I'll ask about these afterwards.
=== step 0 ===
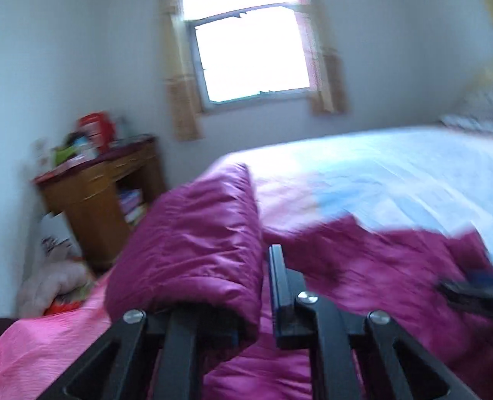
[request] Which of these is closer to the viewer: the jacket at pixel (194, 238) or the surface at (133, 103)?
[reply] the jacket at pixel (194, 238)
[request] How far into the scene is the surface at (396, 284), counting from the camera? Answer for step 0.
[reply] approximately 20.0 cm
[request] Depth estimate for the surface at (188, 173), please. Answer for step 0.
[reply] approximately 213.6 cm
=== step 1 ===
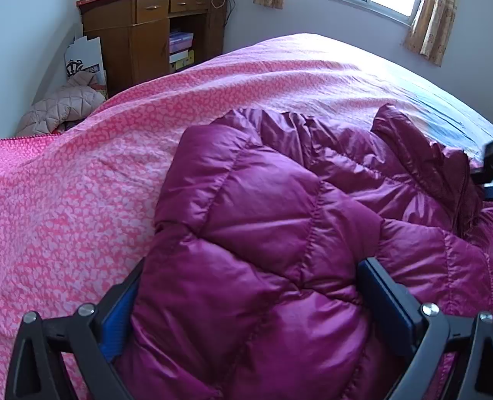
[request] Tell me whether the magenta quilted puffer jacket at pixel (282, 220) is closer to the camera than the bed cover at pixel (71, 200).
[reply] yes
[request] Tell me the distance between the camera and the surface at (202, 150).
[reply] approximately 10.3 cm
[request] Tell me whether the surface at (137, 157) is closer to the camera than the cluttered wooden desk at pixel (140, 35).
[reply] yes
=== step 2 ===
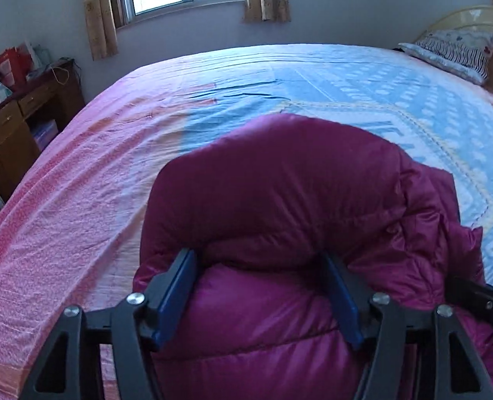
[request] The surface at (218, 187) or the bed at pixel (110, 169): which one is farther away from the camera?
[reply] the bed at pixel (110, 169)
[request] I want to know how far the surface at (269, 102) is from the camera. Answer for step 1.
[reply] approximately 21.5 cm
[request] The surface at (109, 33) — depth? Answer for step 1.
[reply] approximately 89.1 cm
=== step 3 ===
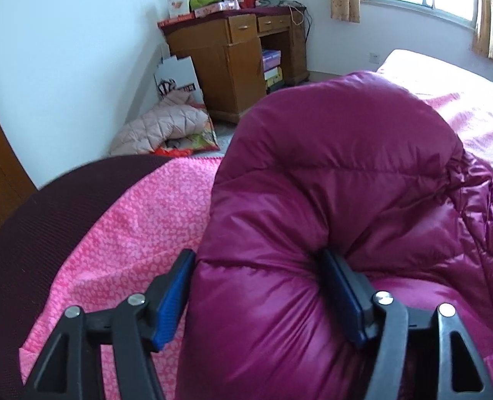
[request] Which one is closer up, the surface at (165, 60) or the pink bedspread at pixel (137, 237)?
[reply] the pink bedspread at pixel (137, 237)
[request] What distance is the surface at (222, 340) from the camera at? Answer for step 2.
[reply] approximately 8.9 cm
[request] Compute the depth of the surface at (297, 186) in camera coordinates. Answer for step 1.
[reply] approximately 9.4 cm
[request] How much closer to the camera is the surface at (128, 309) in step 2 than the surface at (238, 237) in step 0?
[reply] 3.2 cm
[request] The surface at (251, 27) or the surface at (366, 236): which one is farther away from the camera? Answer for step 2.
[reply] the surface at (251, 27)
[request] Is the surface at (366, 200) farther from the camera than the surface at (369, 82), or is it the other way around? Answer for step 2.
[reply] the surface at (369, 82)
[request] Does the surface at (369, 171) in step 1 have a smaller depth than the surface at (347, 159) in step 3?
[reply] no
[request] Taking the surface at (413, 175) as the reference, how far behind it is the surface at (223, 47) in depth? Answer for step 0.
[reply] approximately 139.6 cm
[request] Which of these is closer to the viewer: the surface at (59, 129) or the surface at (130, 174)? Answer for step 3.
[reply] the surface at (130, 174)
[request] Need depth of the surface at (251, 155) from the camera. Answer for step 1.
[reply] approximately 10.3 cm
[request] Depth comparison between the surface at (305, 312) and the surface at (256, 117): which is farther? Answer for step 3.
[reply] the surface at (256, 117)
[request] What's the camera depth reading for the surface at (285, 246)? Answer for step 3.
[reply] approximately 10.0 cm
